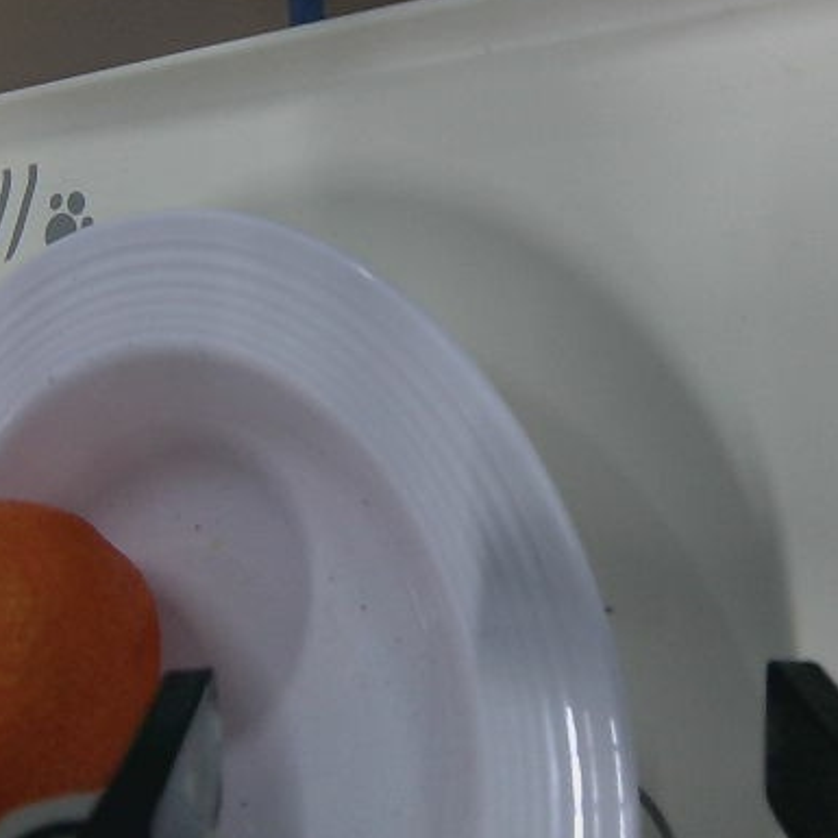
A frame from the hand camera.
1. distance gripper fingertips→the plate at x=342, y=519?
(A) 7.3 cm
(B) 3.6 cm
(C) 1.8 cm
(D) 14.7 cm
A
